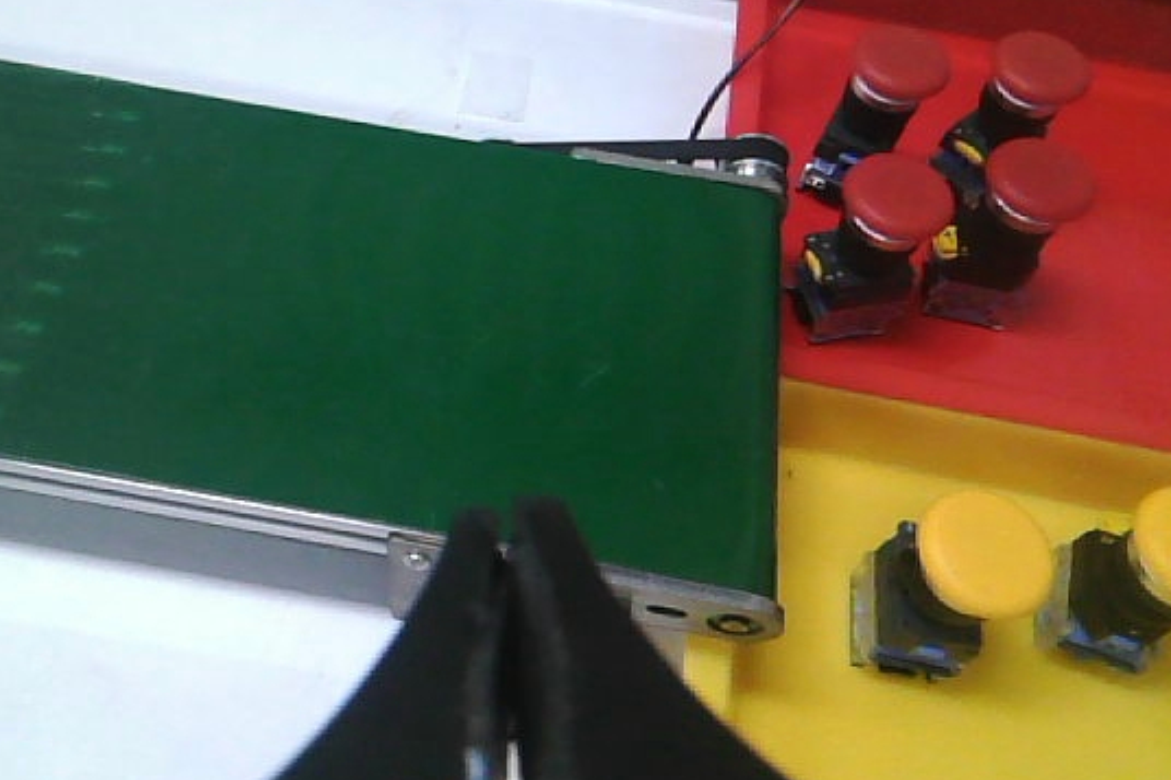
The red button at (x=896, y=199) measures 3.6 cm across.
The red tray and the red button at (x=896, y=199) differ in depth, and the closer of them is the red button.
The actual distance between the green conveyor belt at (x=77, y=272) and the red button at (x=896, y=199) is close to 27.3 cm.
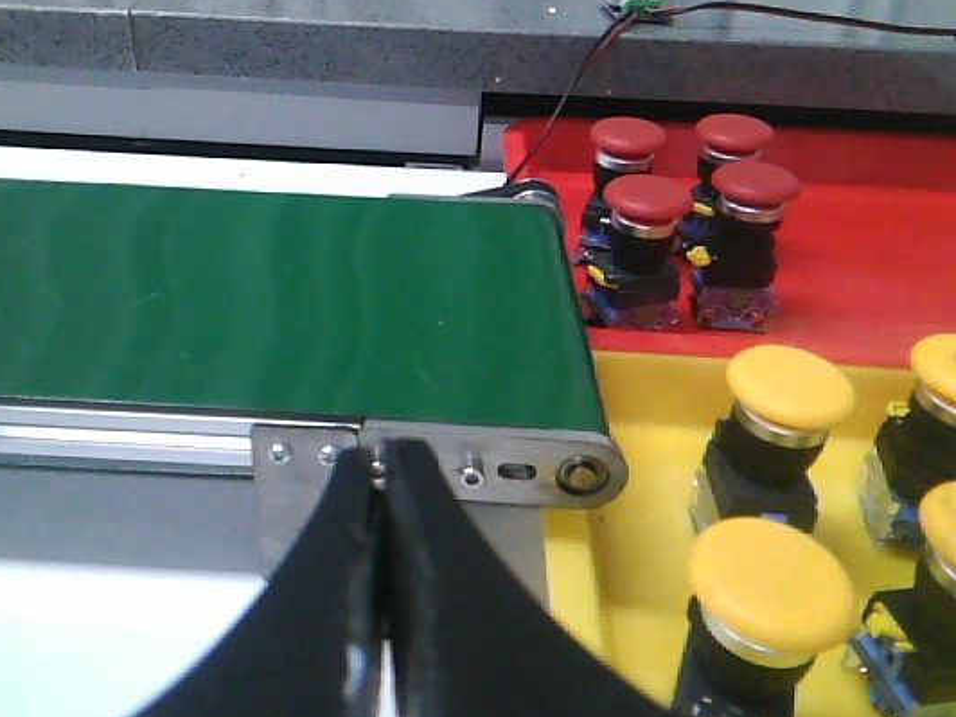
The red tray at (x=867, y=243) and the yellow tray at (x=619, y=579) differ in depth, and the closer of them is the yellow tray.
The actual distance between the yellow tray at (x=619, y=579) and the red tray at (x=867, y=243) is close to 30.4 cm.
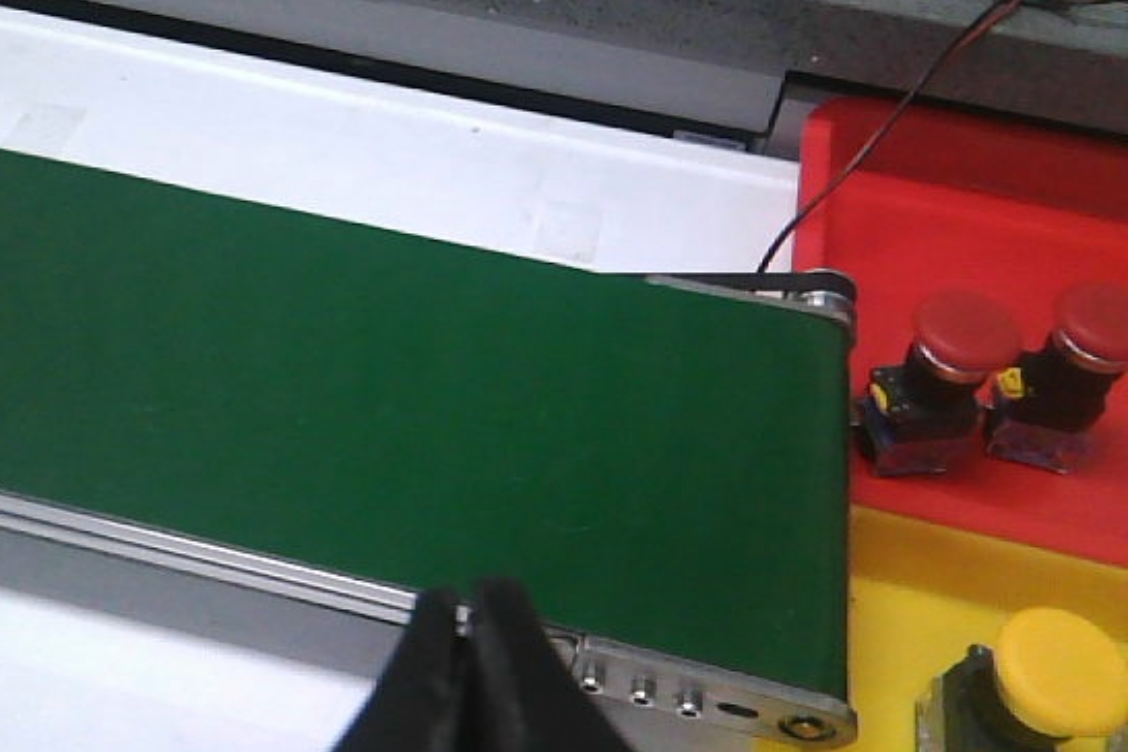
The green conveyor belt and the red tray differ in depth, and the closer of them is the green conveyor belt.
The actual distance between the red tray at (x=1000, y=209) and the red button at (x=965, y=329) is close to 19.6 cm.
